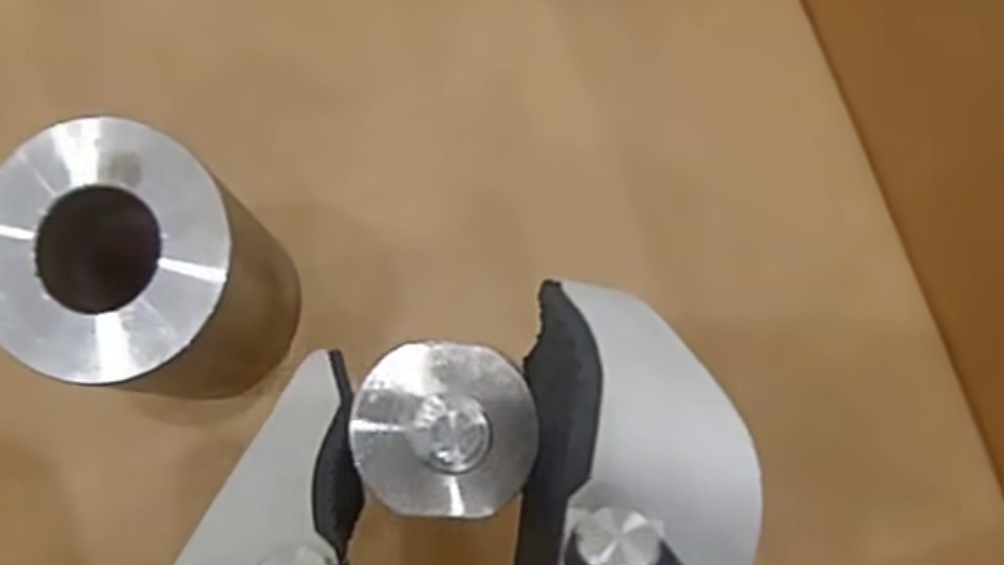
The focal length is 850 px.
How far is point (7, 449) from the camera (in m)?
0.165
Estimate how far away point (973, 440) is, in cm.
15.5
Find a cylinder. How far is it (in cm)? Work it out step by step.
Location: (106, 258)
Edge pixels: (34, 368), (219, 184)
Size in pixels = sqrt((219 - 34)^2 + (368 - 184)^2) = 261 px
Real size ≈ 3.6 cm
Distance = focal length * real size / size in pixels = 850 * 3.6 / 261 = 11.7 cm
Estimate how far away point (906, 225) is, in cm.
15.6
